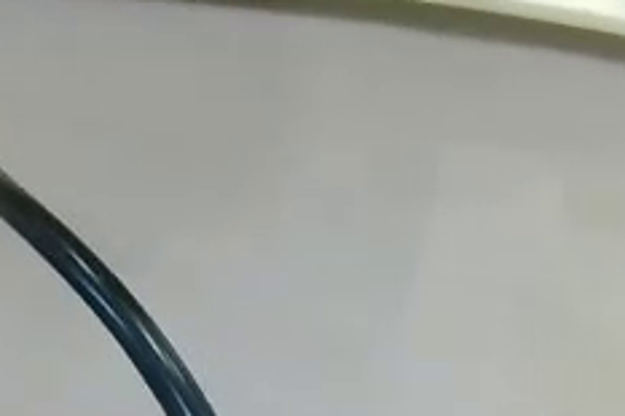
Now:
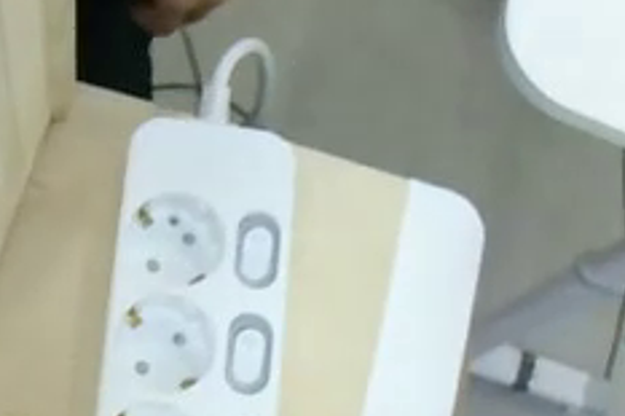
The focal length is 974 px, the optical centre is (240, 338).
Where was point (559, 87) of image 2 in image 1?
out of view
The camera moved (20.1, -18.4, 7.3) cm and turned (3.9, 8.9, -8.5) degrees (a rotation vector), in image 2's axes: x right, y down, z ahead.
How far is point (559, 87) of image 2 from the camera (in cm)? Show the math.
In image 1: out of view, so can't triangulate
Depth ≈ 54.3 cm
